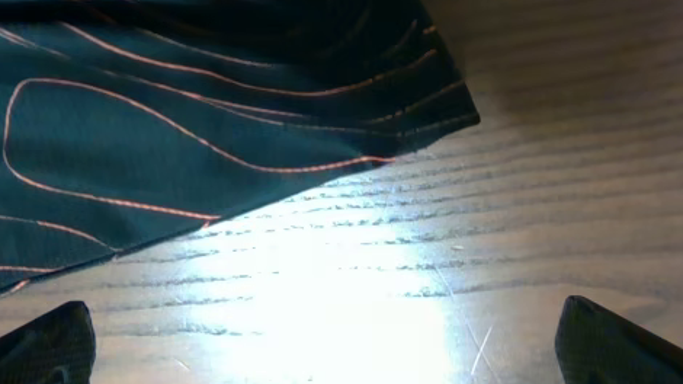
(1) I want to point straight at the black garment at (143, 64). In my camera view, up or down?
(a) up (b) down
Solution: (a) up
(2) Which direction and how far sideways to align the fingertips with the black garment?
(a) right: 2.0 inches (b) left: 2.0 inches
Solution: (b) left: 2.0 inches
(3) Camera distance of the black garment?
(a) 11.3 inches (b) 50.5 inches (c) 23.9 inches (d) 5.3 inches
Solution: (d) 5.3 inches
